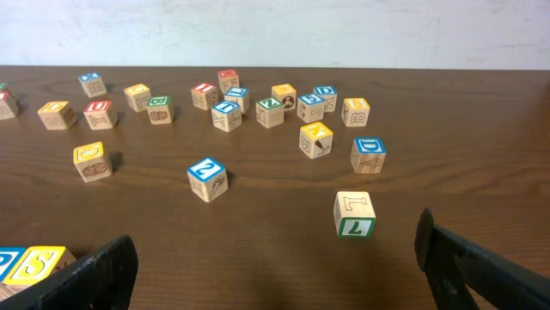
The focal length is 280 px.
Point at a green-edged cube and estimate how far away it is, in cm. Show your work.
Location: (354, 216)
Edges: (354, 191), (354, 237)
Apparent size = 237 - 191 = 46 px
Real size ≈ 4.2 cm
Distance from the camera = focal length · real size / apparent size = 280 · 4.2 / 46 = 25.6 cm
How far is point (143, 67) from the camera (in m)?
0.582
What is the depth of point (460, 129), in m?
0.399
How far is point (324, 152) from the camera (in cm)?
35.2
